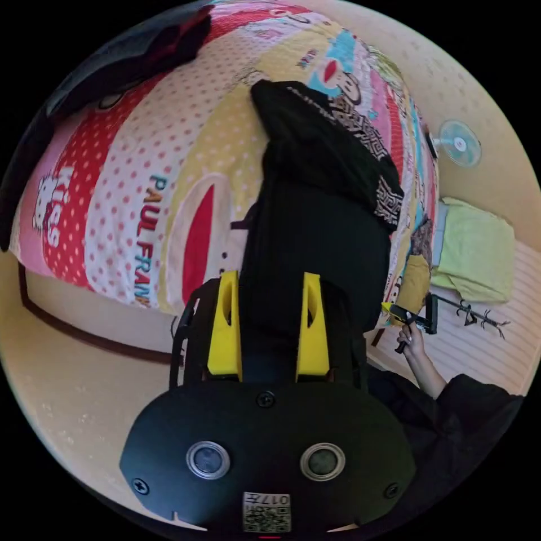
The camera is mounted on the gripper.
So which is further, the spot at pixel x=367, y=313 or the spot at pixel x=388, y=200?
the spot at pixel x=367, y=313
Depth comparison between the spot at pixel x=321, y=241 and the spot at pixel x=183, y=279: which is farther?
the spot at pixel x=321, y=241
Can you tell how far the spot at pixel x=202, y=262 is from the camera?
0.177 m
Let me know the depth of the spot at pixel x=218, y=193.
0.166 m
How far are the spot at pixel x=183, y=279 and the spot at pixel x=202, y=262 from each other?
0.031 m
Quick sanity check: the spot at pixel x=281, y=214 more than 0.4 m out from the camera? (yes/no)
no
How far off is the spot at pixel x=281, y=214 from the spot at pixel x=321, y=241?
0.087 m
